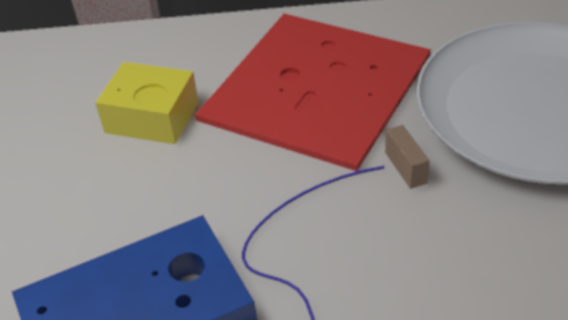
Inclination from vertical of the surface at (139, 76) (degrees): 90
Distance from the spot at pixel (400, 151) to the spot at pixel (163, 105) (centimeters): 26
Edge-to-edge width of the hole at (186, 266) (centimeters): 3
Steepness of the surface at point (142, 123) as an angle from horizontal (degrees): 90
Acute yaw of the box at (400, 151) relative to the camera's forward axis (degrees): 17
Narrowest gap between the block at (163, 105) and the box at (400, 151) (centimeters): 23
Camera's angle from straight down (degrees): 46
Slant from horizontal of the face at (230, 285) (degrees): 0
